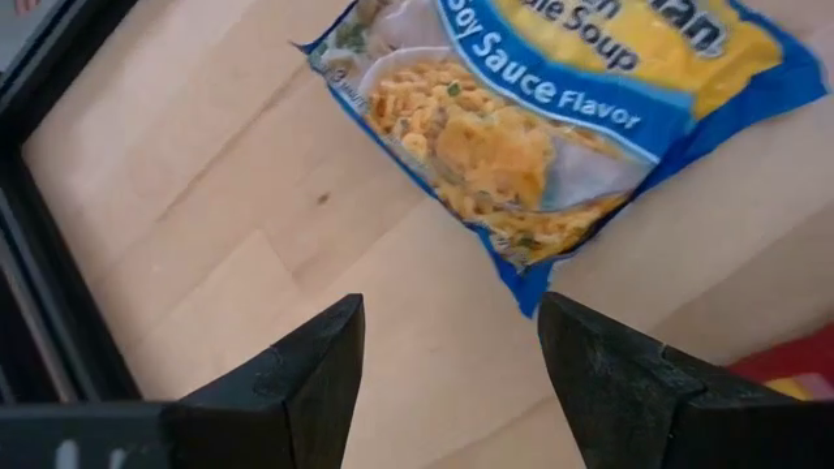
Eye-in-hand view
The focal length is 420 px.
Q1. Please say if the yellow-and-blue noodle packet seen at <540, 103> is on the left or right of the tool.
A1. right

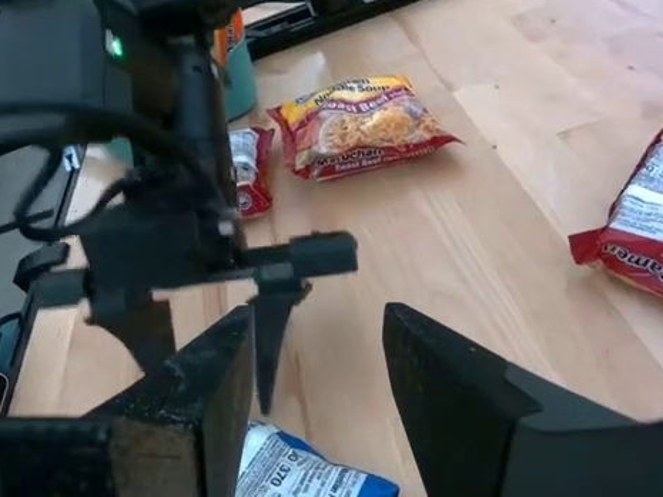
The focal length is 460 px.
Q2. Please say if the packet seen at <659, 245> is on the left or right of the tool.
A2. right

